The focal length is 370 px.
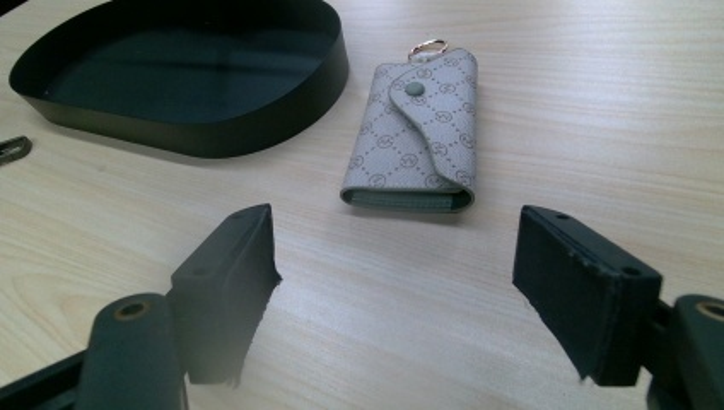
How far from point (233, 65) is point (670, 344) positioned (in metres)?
0.31

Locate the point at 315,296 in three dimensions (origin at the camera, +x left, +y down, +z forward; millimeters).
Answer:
(21, 42, 169)

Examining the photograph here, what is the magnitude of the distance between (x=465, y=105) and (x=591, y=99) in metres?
0.08

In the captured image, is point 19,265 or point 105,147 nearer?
point 19,265

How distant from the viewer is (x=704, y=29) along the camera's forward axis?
0.23 meters

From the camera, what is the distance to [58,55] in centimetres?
34.3

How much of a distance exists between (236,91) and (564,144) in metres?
0.22

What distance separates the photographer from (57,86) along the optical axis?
1.098 feet

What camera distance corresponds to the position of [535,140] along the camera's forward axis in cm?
20.2

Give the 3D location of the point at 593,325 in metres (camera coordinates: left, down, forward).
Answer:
(-0.044, 0.023, 0.069)

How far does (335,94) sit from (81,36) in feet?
0.93

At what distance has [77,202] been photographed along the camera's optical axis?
0.770 feet

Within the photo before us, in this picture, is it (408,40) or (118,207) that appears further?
(408,40)

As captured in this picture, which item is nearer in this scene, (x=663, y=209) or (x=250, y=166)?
(x=663, y=209)

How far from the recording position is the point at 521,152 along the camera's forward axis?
0.20 metres

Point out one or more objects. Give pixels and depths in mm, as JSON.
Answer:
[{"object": "beige patterned key pouch", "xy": [414, 135], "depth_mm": 187}]

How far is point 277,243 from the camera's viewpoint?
0.624ft

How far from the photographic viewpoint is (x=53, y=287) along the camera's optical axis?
19.7 centimetres
